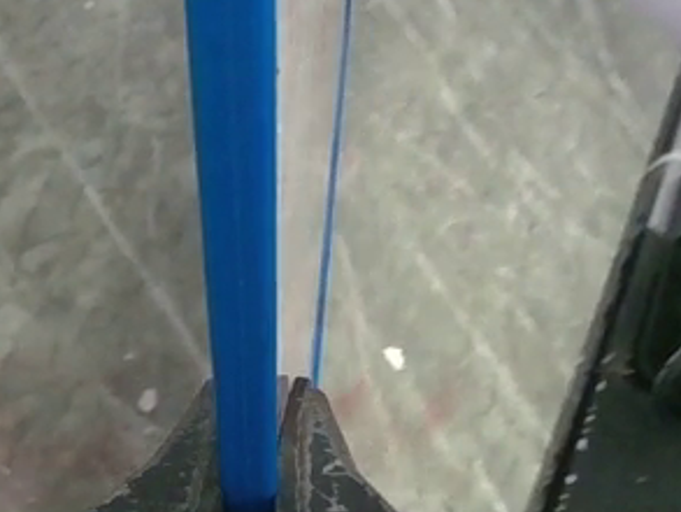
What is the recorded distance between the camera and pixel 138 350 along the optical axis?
1.037 ft

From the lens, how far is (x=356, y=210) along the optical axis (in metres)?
0.415

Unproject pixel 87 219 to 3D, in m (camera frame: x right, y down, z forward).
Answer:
(-0.085, -0.012, 0.334)

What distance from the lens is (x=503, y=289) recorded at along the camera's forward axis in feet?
1.441

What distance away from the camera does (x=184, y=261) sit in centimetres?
34.8

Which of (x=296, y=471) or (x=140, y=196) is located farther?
(x=140, y=196)

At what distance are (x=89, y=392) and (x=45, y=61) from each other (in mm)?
134

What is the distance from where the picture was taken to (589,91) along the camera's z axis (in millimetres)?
593

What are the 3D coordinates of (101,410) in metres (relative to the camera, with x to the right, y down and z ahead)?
(-0.072, 0.046, 0.297)

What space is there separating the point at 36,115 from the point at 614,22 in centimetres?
44.6

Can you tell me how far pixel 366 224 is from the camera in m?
0.413

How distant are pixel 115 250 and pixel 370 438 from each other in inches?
4.29

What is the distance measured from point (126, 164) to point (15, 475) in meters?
0.129

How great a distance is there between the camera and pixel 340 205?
41.1cm

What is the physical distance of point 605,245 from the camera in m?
0.507

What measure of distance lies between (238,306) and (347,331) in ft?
0.971

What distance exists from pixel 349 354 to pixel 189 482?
26.7 centimetres

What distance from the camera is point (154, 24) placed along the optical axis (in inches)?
16.16

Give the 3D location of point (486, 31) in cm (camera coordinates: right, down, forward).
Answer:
(8.1, -12.4, 56.5)
